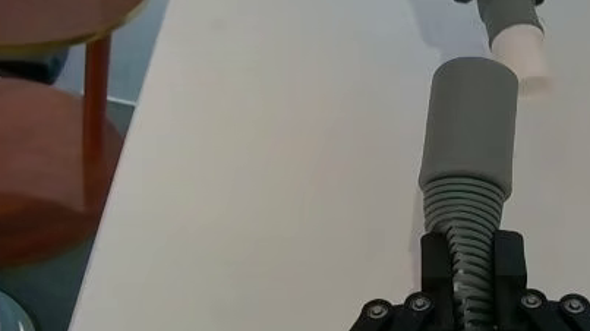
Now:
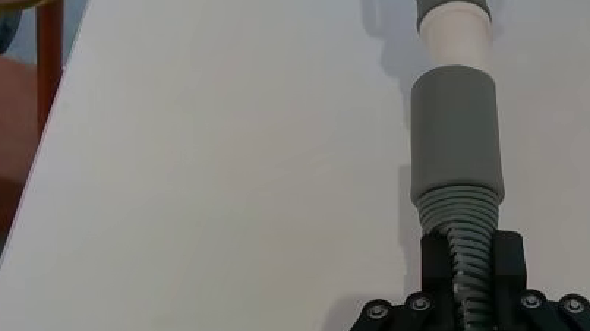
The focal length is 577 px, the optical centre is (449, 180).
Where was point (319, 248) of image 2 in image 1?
[349, 254]
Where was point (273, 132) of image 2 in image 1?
[308, 152]
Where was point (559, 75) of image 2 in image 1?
[573, 101]
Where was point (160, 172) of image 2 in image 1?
[211, 185]
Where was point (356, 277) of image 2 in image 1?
[382, 281]
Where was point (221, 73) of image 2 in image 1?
[263, 100]
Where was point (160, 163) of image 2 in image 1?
[211, 177]
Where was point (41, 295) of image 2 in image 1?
[114, 286]
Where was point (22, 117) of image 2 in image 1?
[68, 144]
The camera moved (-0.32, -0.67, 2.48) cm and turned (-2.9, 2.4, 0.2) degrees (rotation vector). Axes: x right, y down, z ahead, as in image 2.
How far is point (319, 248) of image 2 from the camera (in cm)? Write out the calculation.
Same point in image 1: (349, 254)
Lens distortion: small
With the camera's turn undone = (349, 254) rotated by (2.9, -2.4, -0.2) degrees = (325, 225)
Shift in y = 225 - 248 = -23 px
Pixels from centre = 225 - 180 = 45 px
Depth = (focal length · move down - pixels from centre · move ahead) / shift = (577 · (-0.67) - 45 · 2.48) / (-23) = (-386.59 - 111.6) / (-23) = -498.19 / (-23) = 21.7 cm
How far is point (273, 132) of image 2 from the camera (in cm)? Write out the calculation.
Same point in image 1: (308, 152)
Lens distortion: small
With the camera's turn undone = (308, 152) rotated by (2.9, -2.4, -0.2) degrees = (281, 123)
Shift in y = 123 - 132 = -9 px, too small to triangulate
Depth ≈ 25.2 cm
